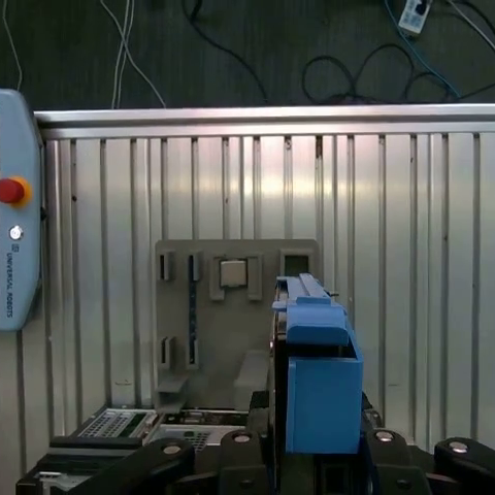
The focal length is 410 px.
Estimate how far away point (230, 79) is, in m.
1.352
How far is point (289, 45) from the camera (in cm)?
134.0
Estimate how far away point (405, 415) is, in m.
0.530
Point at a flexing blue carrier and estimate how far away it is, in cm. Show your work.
Pixel: (324, 406)
Opposite edges: (287, 367), (362, 360)
Size in pixels = sqrt((362 - 287)**2 + (367 - 360)**2) = 75 px
Actual size ~ 2.1 cm
Depth = focal length * actual size / size in pixels = 410 * 2.1 / 75 = 11.5 cm
